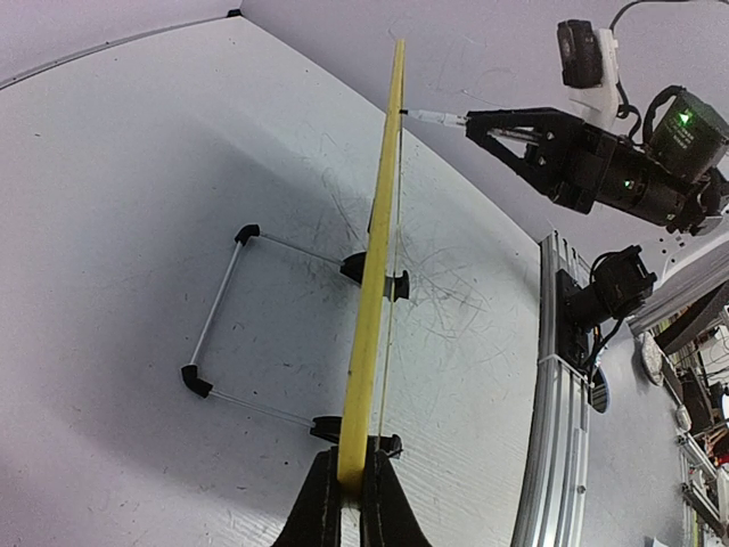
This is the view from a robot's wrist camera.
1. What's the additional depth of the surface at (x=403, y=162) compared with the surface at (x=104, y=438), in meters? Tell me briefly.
I'd say 0.366 m.
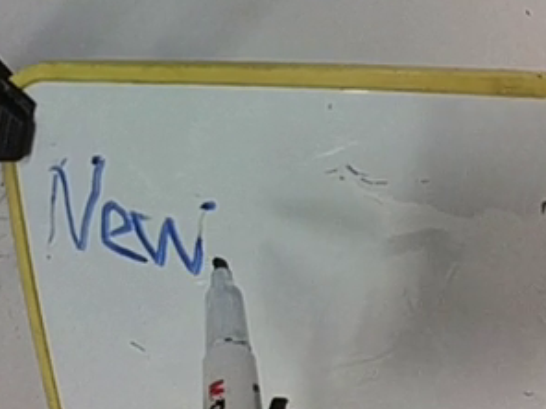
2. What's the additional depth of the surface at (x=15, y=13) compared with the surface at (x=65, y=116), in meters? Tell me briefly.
I'd say 0.361 m.
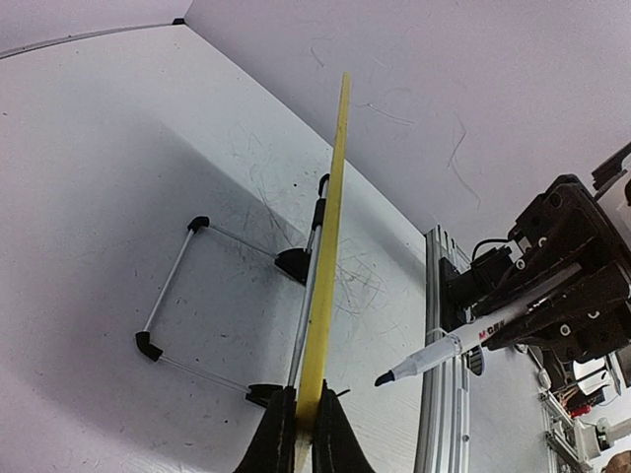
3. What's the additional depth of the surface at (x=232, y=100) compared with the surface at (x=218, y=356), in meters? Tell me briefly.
I'd say 0.255 m.
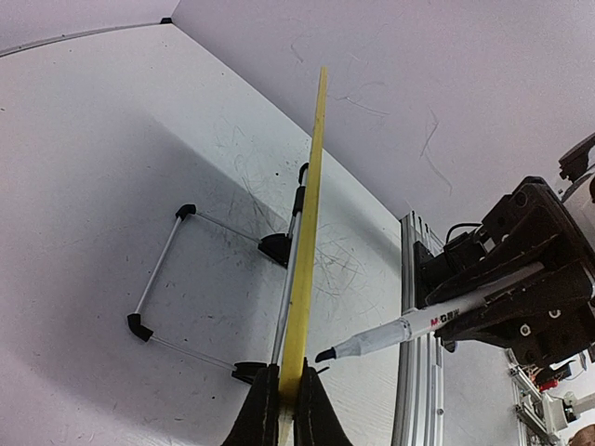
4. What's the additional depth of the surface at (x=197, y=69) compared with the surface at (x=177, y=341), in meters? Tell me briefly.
I'd say 0.289 m.
